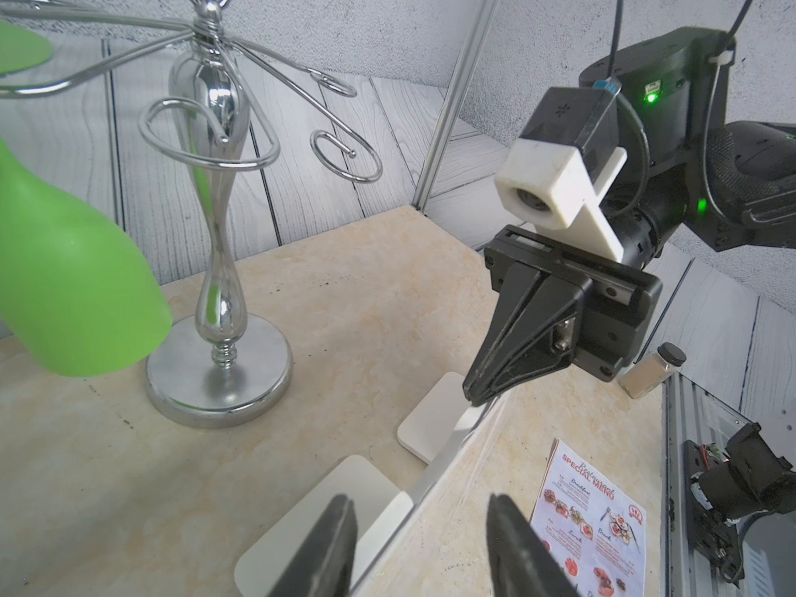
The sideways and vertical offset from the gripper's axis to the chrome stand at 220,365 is 21.0 centimetres to the left and 12.2 centimetres down.
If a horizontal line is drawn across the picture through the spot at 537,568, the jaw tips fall above it.
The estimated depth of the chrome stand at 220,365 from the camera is 36.4 centimetres.
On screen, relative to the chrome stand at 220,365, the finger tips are lower.
